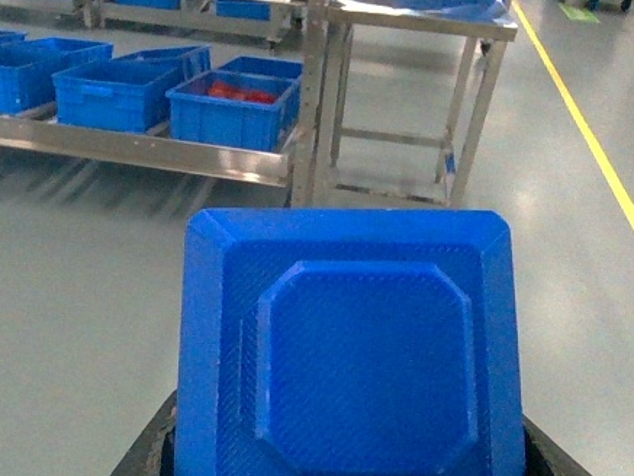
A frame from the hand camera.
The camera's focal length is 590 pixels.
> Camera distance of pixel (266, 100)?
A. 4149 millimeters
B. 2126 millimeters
B
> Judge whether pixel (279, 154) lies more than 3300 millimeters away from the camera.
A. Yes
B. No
B
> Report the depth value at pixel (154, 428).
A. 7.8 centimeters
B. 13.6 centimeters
A
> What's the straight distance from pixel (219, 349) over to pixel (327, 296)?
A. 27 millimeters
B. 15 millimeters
B
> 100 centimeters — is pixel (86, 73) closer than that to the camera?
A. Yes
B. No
B
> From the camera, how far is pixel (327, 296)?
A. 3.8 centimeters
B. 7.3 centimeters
B
